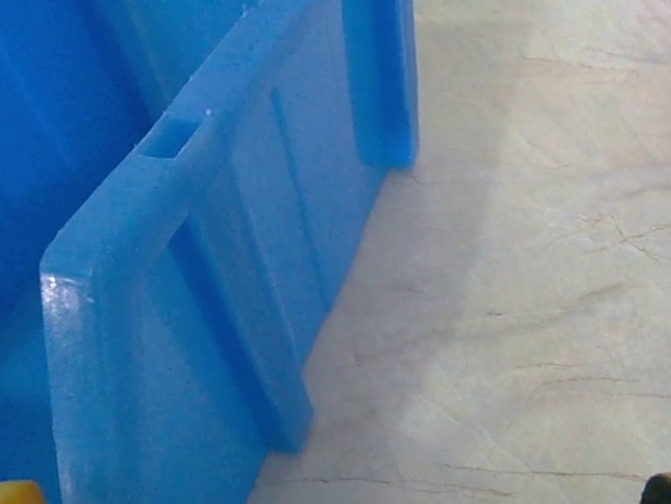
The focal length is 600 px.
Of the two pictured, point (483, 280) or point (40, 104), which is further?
point (40, 104)

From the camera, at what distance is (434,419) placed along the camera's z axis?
0.18 meters

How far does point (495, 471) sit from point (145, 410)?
4.27 inches

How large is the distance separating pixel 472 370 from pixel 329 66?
0.10 m

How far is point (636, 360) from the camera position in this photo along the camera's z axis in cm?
18.3

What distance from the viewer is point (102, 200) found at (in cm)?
9.4

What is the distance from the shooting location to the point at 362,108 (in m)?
0.21

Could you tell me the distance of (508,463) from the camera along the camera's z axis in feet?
0.55

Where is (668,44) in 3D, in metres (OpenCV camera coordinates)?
(0.168, -0.104, 0.304)

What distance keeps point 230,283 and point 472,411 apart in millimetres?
94

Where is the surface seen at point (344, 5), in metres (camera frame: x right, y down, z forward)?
(0.003, -0.073, 0.182)

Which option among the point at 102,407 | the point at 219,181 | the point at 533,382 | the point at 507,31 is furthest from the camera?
the point at 507,31

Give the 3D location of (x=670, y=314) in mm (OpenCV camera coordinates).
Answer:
(109, 20, 193)

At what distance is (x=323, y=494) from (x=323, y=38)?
129 millimetres

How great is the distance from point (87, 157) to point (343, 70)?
0.468 ft

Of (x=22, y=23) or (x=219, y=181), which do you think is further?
(x=22, y=23)

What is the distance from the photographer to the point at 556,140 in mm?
265

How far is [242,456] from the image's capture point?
16.1cm

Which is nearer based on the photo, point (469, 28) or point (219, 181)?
point (219, 181)

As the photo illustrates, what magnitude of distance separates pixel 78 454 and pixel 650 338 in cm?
17.0

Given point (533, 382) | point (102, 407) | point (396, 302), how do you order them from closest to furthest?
point (102, 407)
point (533, 382)
point (396, 302)

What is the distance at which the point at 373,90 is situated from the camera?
8.78 inches

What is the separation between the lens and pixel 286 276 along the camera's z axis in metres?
0.17
